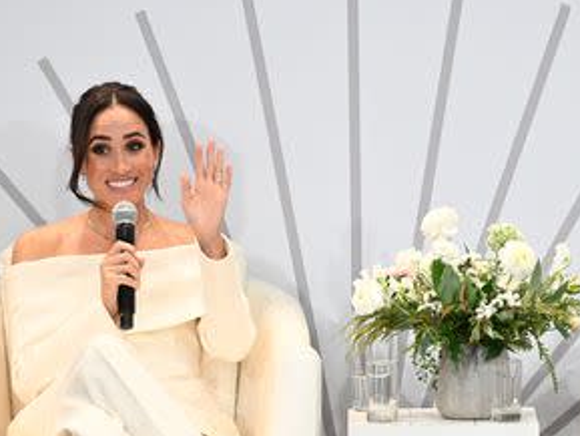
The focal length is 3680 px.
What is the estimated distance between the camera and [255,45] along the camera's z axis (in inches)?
443

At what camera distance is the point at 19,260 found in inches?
413

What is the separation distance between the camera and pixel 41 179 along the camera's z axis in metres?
11.3

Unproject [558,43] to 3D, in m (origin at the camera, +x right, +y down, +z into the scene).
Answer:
(0.82, -0.53, 11.22)

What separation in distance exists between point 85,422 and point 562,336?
6.82ft

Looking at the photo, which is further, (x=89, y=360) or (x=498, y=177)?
(x=498, y=177)

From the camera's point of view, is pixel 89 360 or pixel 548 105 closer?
pixel 89 360

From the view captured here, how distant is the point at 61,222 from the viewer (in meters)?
10.8

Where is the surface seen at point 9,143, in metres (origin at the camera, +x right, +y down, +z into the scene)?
(-0.86, -0.23, 11.33)

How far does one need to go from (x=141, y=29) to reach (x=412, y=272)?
182 cm

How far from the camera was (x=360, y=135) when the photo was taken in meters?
11.3

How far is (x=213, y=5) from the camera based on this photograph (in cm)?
1127

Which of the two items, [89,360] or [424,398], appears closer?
[89,360]

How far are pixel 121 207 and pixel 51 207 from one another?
1.61 m

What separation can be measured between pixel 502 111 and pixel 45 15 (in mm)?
1432

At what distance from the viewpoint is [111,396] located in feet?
30.6

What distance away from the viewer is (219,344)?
1010 centimetres

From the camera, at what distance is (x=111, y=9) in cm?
1131

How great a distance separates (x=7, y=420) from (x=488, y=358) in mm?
1524

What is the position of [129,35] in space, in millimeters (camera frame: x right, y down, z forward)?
(-491, -558, 11289)

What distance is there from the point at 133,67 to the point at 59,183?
16.7 inches
